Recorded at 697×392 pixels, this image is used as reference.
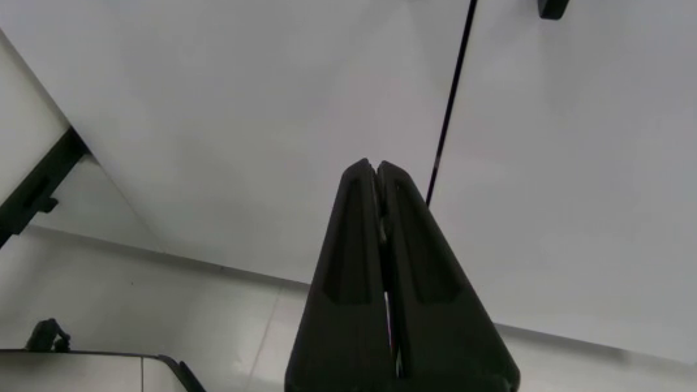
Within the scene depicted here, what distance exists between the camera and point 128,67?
14.28 inches

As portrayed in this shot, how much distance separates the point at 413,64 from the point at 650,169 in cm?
20.0

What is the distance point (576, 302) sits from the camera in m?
0.50

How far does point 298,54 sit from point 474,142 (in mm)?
154

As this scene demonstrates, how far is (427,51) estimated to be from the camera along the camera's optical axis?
284mm

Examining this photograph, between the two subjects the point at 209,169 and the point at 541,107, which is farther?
the point at 209,169

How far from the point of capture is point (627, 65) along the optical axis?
0.26 m

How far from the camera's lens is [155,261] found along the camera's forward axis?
0.78 metres

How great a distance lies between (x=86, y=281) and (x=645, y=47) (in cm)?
86.7

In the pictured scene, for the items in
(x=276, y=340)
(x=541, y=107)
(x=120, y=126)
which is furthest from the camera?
(x=276, y=340)

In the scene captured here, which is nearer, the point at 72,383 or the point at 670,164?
the point at 670,164

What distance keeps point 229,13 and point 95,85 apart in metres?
0.18

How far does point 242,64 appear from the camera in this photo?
0.33 m

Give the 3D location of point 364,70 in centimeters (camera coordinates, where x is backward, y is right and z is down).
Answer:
(-30.9, 1.1, -9.2)

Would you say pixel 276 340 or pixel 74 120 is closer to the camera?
pixel 74 120

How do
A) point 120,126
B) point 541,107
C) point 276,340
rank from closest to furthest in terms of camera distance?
point 541,107, point 120,126, point 276,340

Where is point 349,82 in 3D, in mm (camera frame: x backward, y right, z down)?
(-321, 1, -86)

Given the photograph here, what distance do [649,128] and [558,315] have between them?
324 mm

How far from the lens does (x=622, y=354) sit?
25.62 inches

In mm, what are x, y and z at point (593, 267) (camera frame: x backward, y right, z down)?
(-438, 253, 74)

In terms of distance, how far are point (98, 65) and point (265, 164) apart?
172 mm

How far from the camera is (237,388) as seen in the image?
25.84 inches

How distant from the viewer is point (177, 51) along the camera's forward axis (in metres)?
0.34
